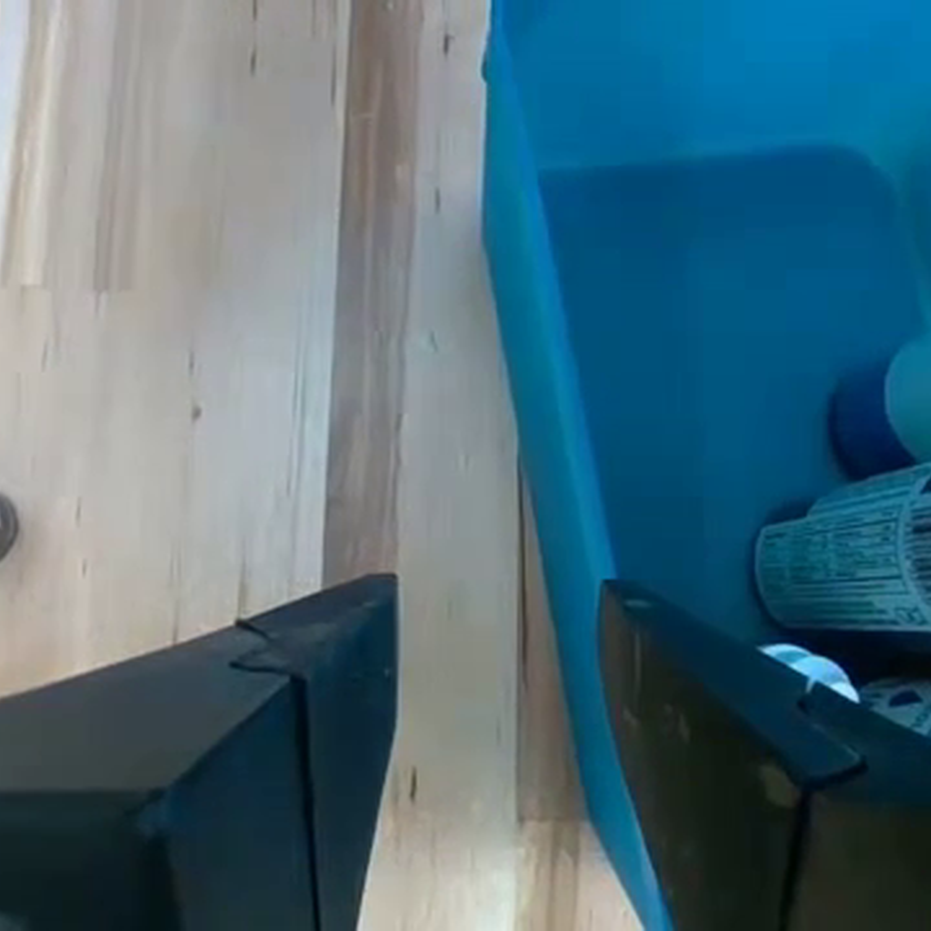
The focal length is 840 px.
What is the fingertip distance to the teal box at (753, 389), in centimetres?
12.5
